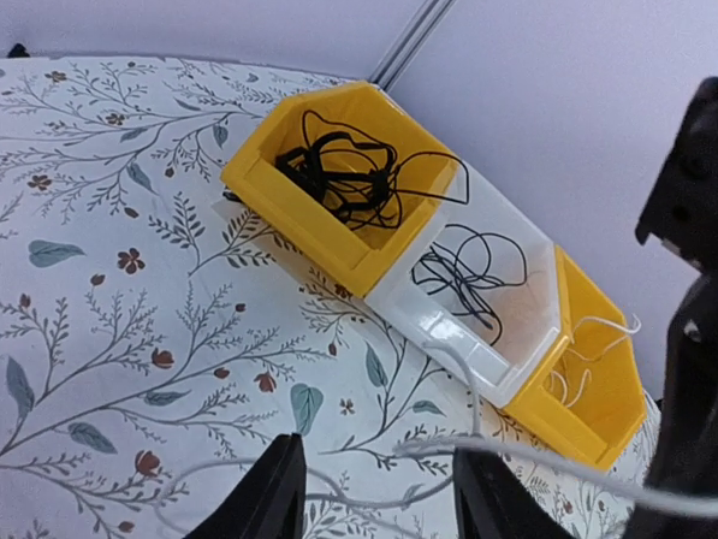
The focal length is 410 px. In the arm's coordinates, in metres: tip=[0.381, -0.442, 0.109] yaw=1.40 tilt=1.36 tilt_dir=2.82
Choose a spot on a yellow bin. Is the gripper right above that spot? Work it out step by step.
Yellow bin: at (354, 256)
Going straight down, the gripper lands at: (246, 511)
Error right in the picture ≈ 0.024 m
Error up in the picture ≈ 0.146 m
Picture right, in the arm's axes = (cos(yaw), sin(yaw)) = (cos(1.40), sin(1.40)) = (0.170, 0.985)
Picture up, in the arm's axes = (-sin(yaw), cos(yaw)) = (-0.985, 0.170)
Move = error right × picture right + error up × picture up = 0.024 × (0.170, 0.985) + 0.146 × (-0.985, 0.170) = (-0.140, 0.048) m
Target = tip + move = (0.381, -0.442) + (-0.140, 0.048) = (0.241, -0.394) m
Distance to move = √((-0.140)² + 0.048²) = 0.148 m
Lined up (within 0.02 m)? 0.148 ≥ 0.02, so no
